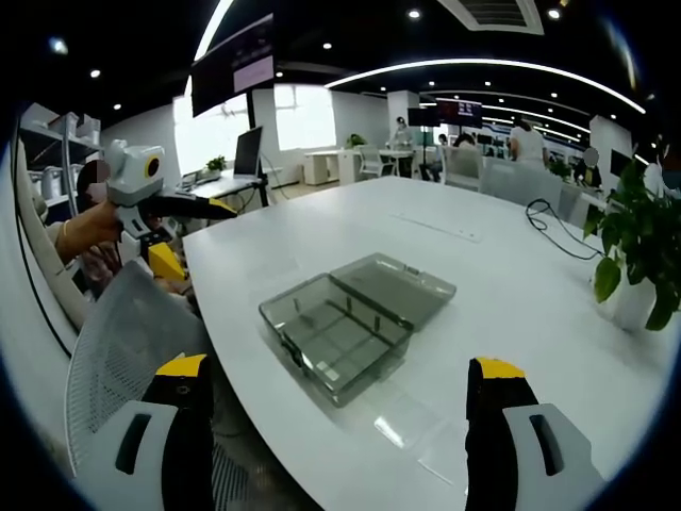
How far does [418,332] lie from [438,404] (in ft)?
0.352

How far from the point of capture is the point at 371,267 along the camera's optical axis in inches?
14.77

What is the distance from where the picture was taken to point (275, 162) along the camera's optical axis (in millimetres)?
4610

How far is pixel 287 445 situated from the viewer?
15.7 cm

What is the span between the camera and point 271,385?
8.67 inches

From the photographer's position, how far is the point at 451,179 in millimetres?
1901

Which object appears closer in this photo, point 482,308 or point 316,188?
point 482,308

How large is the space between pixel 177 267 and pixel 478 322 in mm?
384

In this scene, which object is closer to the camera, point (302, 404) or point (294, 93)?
point (302, 404)

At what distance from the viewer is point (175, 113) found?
2.896 m

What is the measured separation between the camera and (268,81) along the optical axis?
24.50 inches

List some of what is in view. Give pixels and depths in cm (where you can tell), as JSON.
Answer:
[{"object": "box", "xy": [335, 330], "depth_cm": 29.2}, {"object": "mesh chair", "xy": [128, 330]}]

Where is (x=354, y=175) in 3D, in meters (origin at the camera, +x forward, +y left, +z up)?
(3.752, -0.237, 1.498)

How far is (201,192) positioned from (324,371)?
1012 mm

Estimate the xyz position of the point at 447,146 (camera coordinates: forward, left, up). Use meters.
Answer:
(1.775, -1.010, 1.086)

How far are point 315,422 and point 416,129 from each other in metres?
4.487

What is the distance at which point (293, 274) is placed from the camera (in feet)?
1.387

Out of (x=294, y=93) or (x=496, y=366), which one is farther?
(x=294, y=93)
